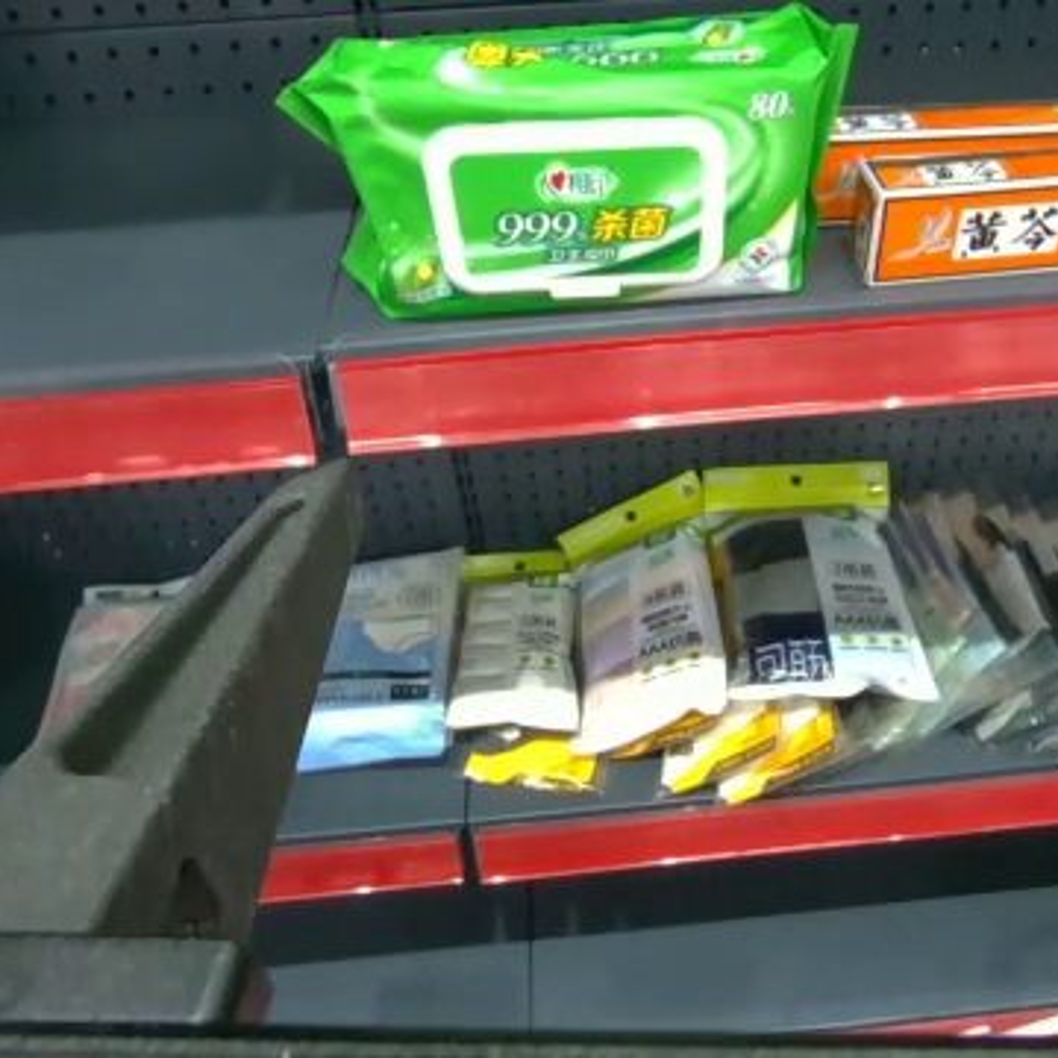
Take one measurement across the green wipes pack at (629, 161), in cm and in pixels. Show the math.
Actual size ≈ 18.1 cm
Edge pixels: (357, 183), (823, 146)
Size in the image = sqrt((823 - 357)^2 + (183 - 146)^2) = 467 px
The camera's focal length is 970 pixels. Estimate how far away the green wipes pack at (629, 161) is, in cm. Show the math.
Depth = focal length * actual size / size in the image = 970 * 18.1 / 467 = 37.6 cm
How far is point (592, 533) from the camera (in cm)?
82.0
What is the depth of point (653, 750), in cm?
72.7
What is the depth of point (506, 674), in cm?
73.8
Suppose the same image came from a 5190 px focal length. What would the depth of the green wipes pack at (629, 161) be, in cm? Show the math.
Depth = focal length * actual size / size in the image = 5190 * 18.1 / 467 = 201.2 cm
